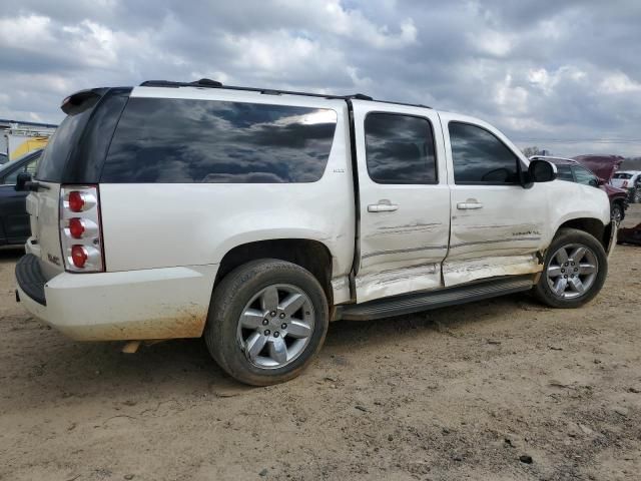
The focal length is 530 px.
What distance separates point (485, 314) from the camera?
5.26 metres

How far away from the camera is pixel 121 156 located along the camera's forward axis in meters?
3.00

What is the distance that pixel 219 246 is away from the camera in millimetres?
3205

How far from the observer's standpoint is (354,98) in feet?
13.4

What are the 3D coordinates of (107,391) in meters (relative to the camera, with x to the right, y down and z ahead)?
(-1.39, 0.99, 3.48)

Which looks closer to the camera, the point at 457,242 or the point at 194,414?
the point at 194,414

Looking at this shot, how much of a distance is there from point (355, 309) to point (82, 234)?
6.36 ft

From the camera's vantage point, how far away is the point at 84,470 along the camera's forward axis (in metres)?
2.60

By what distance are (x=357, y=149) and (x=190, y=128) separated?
1.21 m

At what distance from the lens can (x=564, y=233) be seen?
519 cm

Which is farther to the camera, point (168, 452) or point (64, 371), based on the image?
point (64, 371)

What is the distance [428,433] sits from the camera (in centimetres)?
296

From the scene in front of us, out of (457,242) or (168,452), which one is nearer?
(168,452)

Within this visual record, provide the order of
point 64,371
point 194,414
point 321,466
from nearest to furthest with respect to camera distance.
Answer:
point 321,466 < point 194,414 < point 64,371

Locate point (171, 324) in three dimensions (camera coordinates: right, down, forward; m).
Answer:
(-0.89, 0.50, 3.17)

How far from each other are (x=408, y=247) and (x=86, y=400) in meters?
2.47

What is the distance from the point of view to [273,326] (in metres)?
3.51

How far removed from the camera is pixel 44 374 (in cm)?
372

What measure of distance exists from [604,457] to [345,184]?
223 cm

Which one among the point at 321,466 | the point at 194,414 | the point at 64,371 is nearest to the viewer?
the point at 321,466

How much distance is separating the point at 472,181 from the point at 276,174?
6.11 feet

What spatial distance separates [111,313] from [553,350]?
3.31 meters

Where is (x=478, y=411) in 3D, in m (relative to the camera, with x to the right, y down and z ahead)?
(0.95, 1.03, 3.20)
